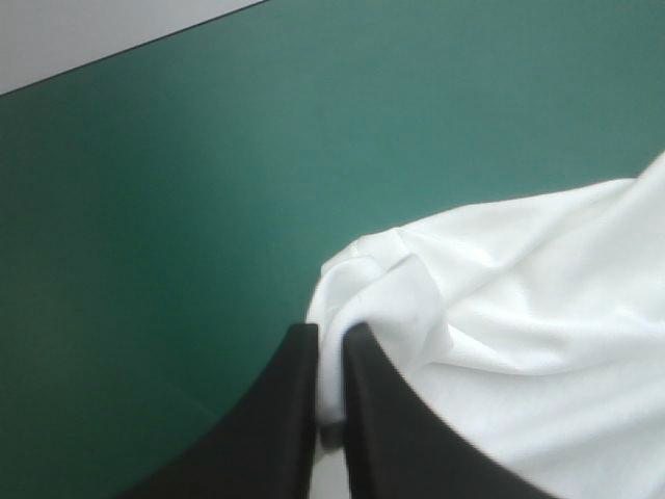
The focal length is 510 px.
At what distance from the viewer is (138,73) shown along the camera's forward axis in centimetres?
35.0

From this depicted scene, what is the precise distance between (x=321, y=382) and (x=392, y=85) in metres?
0.26

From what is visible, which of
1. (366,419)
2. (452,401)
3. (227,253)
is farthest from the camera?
(227,253)

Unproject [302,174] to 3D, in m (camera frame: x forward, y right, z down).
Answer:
(0.306, -0.015, -0.030)

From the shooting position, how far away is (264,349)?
10.34 inches

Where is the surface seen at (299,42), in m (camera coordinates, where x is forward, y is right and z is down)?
(0.351, -0.019, -0.124)

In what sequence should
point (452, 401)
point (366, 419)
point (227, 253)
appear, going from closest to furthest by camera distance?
point (366, 419) < point (452, 401) < point (227, 253)

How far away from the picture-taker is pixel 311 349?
0.331ft

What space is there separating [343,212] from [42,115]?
0.690 ft

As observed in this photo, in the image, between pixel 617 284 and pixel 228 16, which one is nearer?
pixel 617 284

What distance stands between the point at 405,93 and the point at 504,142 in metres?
0.07

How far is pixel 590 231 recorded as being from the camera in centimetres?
24.1

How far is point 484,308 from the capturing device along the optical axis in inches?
9.08

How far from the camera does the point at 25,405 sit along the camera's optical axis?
0.26 m

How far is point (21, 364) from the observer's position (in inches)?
10.55

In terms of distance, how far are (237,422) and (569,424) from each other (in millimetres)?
178

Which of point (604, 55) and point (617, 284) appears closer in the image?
point (617, 284)

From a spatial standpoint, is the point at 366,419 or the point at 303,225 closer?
the point at 366,419

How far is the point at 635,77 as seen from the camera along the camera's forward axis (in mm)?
318

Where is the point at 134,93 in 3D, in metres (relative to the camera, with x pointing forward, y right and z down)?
(0.342, -0.128, -0.087)

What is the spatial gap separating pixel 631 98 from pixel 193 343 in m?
0.29

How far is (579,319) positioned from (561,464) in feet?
0.19

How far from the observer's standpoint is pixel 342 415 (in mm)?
108
